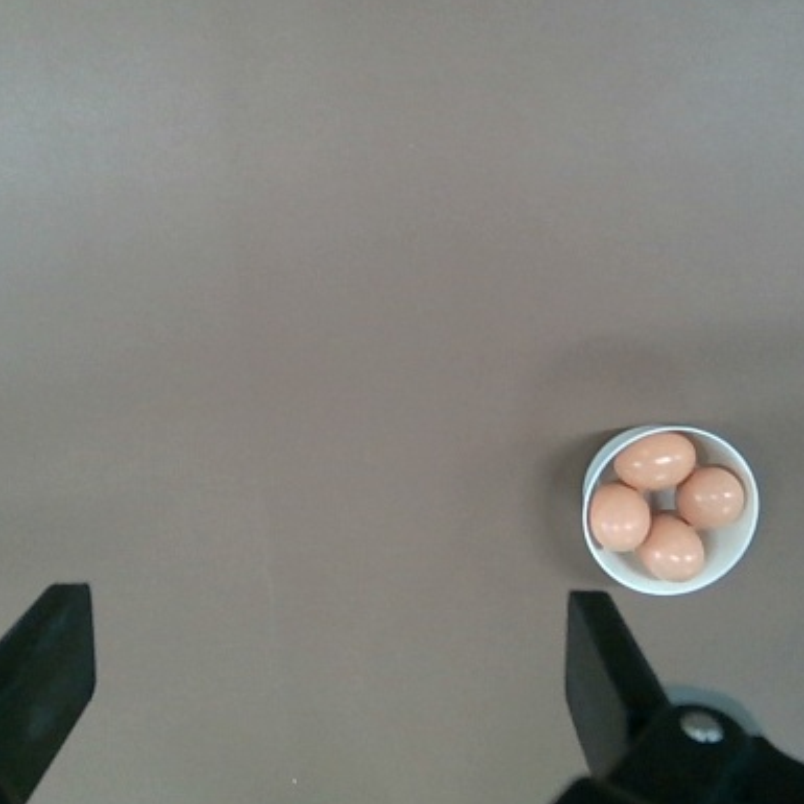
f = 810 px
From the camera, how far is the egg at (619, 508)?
It's roughly 0.532m from the lens.

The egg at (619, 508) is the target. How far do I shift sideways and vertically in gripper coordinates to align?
The gripper should go 0.166m to the right and 0.112m down.

